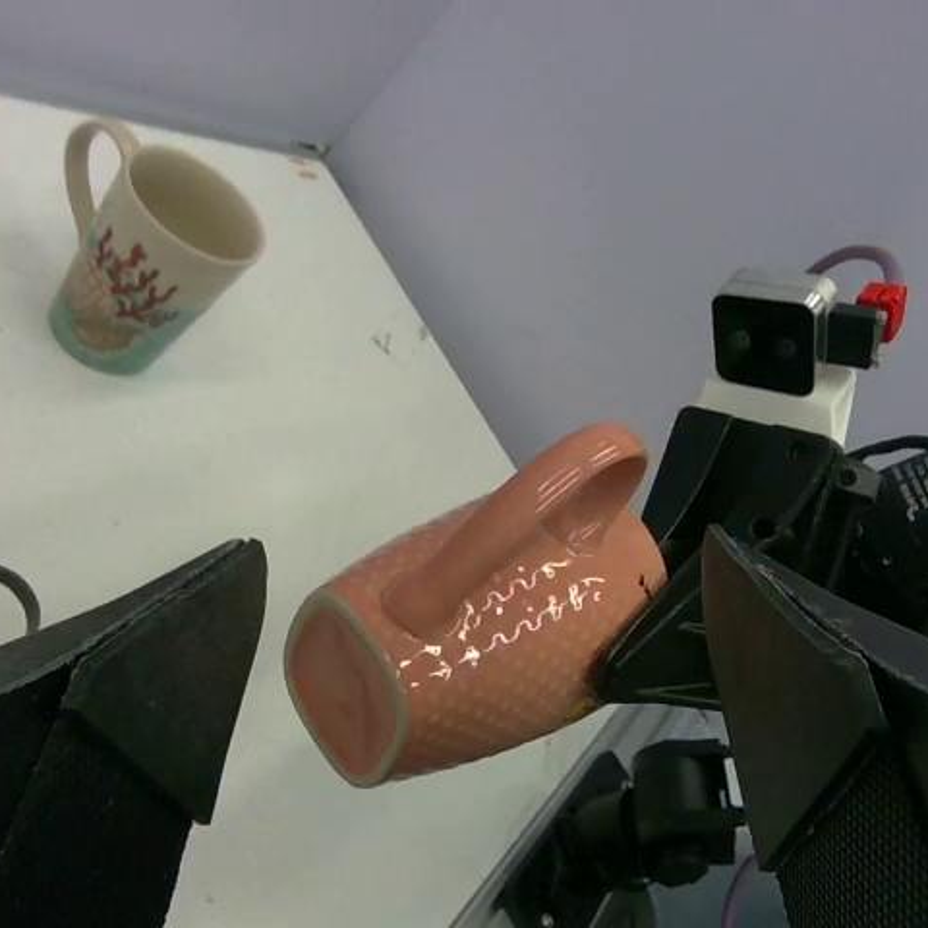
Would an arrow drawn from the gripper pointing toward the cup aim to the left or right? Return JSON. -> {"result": "left"}
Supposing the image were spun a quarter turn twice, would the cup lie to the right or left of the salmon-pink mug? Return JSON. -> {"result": "right"}
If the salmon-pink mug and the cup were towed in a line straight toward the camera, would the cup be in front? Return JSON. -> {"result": "no"}
